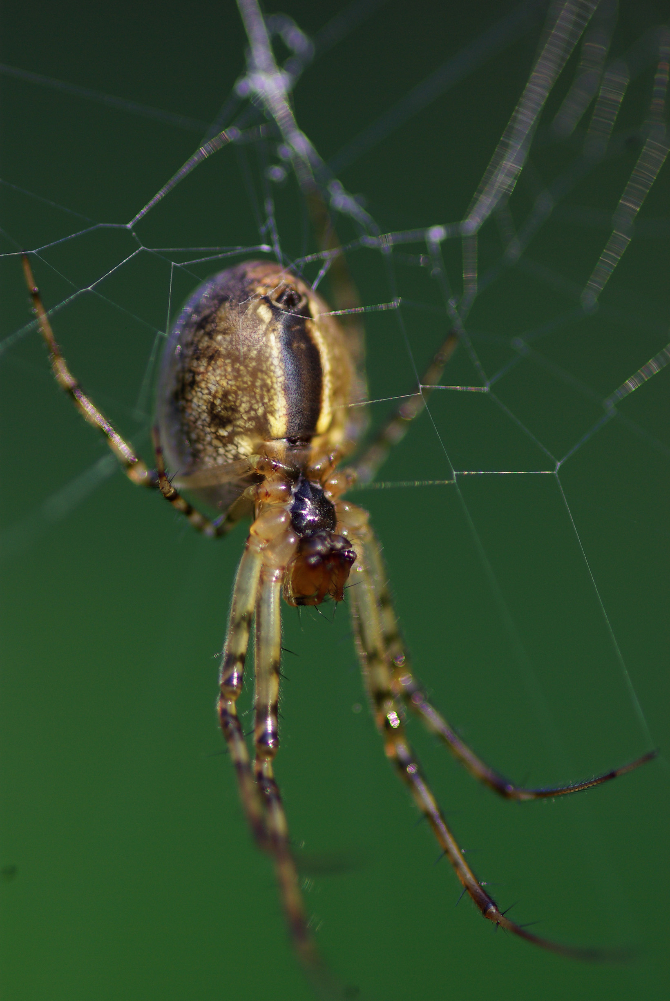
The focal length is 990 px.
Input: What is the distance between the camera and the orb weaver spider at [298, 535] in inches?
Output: 0.8
